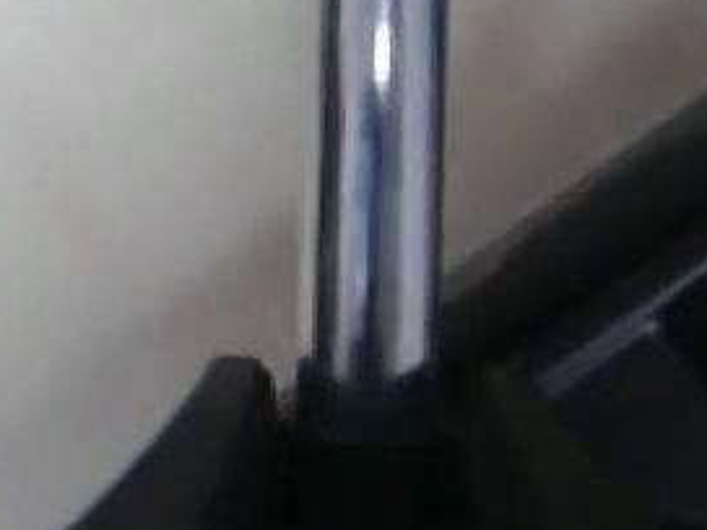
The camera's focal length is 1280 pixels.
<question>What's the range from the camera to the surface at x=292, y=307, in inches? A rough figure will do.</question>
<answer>approximately 6 inches</answer>
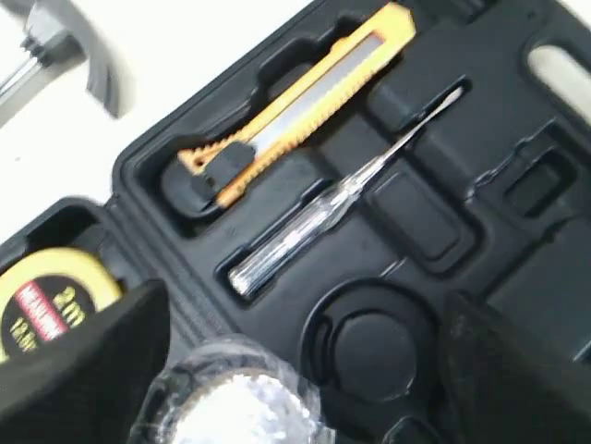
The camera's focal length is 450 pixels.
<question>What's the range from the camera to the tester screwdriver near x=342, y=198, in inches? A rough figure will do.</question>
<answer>approximately 8 inches</answer>
